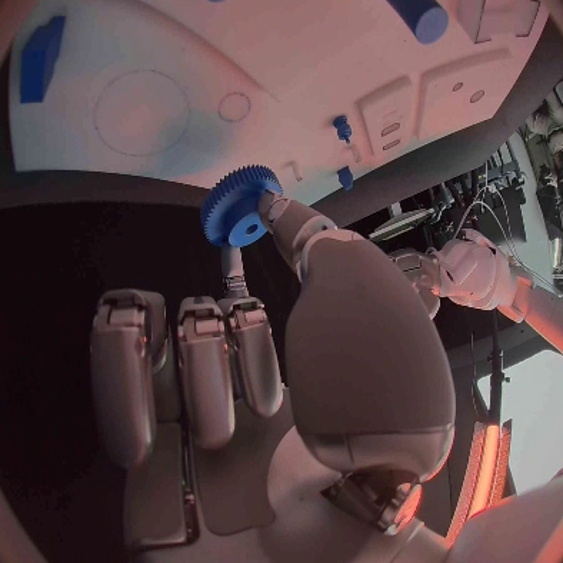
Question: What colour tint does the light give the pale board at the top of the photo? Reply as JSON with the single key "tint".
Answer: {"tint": "pink"}

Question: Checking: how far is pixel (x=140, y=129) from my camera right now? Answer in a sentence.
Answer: It's roughly 9.5 cm from the lens.

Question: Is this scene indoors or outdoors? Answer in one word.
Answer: Indoors

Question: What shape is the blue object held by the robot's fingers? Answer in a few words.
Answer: Round with a toothed edge

